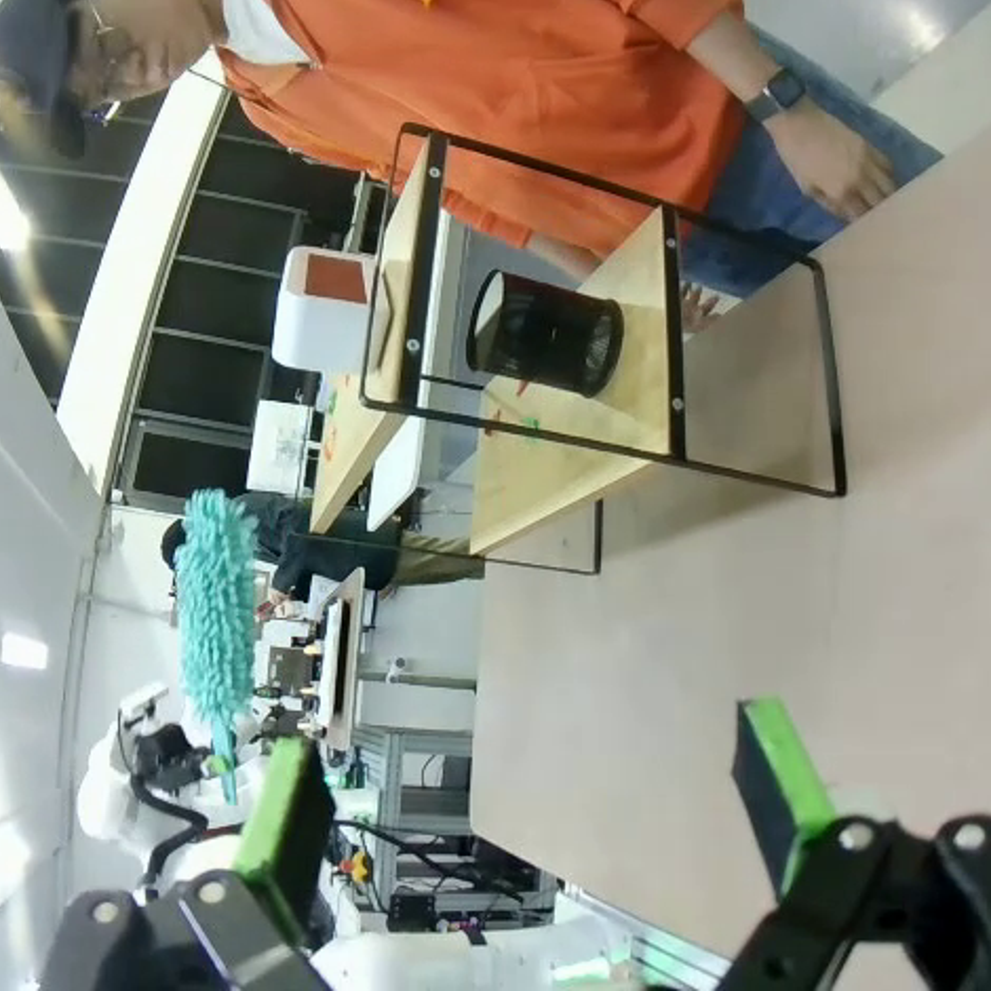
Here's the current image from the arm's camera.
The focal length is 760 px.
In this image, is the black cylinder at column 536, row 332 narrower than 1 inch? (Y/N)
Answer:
N
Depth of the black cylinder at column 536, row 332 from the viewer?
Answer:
56 centimeters
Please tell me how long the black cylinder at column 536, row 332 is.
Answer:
12 centimeters
